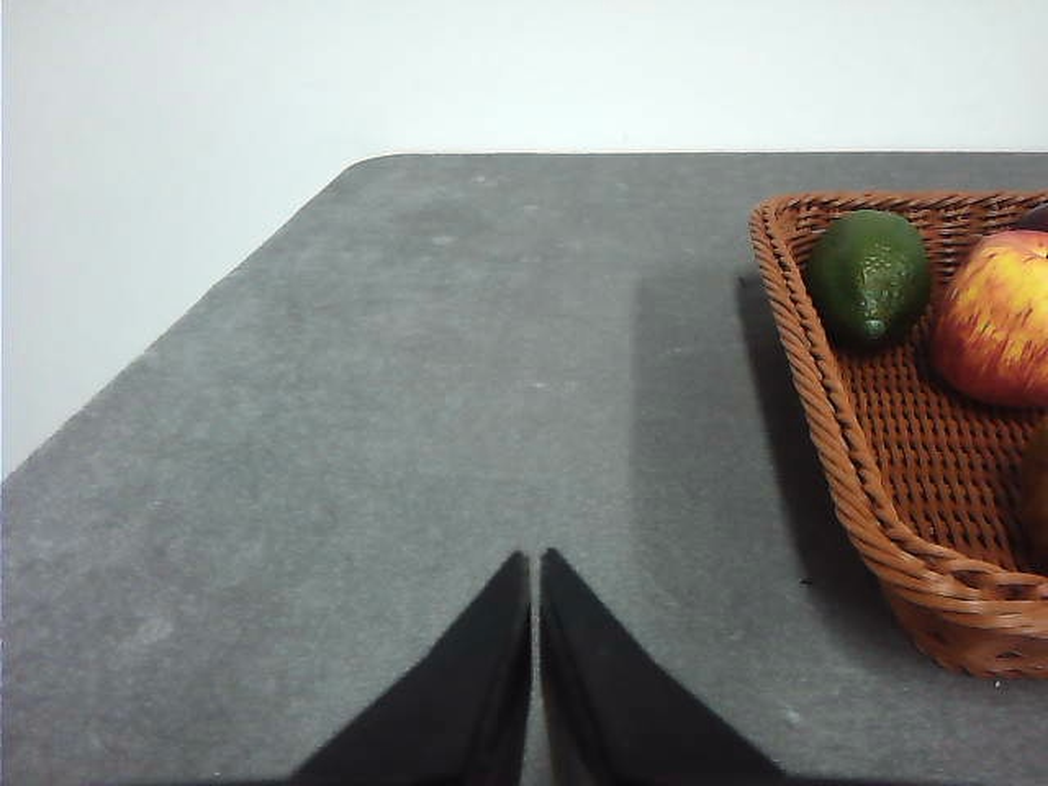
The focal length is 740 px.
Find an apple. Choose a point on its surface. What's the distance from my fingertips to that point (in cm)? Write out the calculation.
Where the fingertips would meet: pixel (542, 572), depth ≈ 12.3 cm
Apple: pixel (991, 315), depth ≈ 29.7 cm
Forward = object depth - fingertip depth = 29.7 - 12.3 = 17.4 cm
Right of the fingertips ≈ 18.0 cm
Down from the fingertips ≈ -6.1 cm
Distance = sqrt(forward^2 + right^2 + down^2) = sqrt(17.4^2 + 18.0^2 + (-6.1)^2) = 25.8 cm
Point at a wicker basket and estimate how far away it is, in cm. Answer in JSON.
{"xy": [919, 459], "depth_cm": 30.1}
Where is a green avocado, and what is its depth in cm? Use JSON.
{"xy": [868, 266], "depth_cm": 34.5}
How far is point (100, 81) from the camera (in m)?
0.714
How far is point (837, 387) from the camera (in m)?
0.260
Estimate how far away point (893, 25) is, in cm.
61.7
